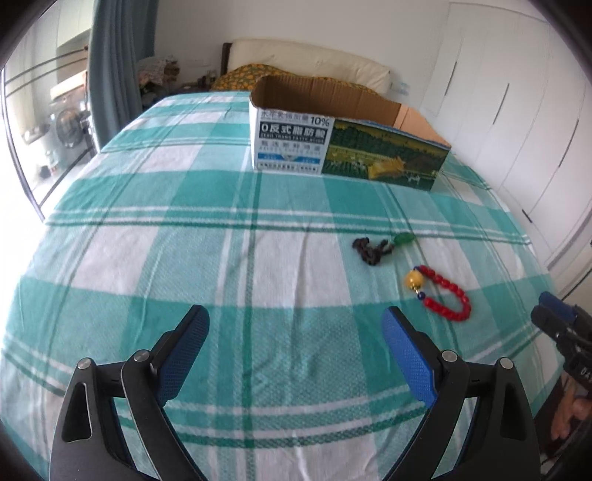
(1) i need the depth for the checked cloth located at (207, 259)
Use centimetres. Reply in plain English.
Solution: Relative to the camera, the checked cloth located at (207, 259) sits at a depth of 17.3 cm.
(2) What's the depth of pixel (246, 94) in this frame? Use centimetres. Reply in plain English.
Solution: In this image, the depth of pixel (246, 94) is roughly 54.6 cm.
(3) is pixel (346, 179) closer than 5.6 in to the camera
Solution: No.
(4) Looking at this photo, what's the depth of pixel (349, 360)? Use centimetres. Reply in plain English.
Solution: Pixel (349, 360) lies at roughly 13.7 cm from the camera.
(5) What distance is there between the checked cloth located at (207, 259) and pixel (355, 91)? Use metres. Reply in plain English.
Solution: From the checked cloth located at (207, 259) to pixel (355, 91) it is 0.397 m.
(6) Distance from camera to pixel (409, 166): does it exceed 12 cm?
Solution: Yes.
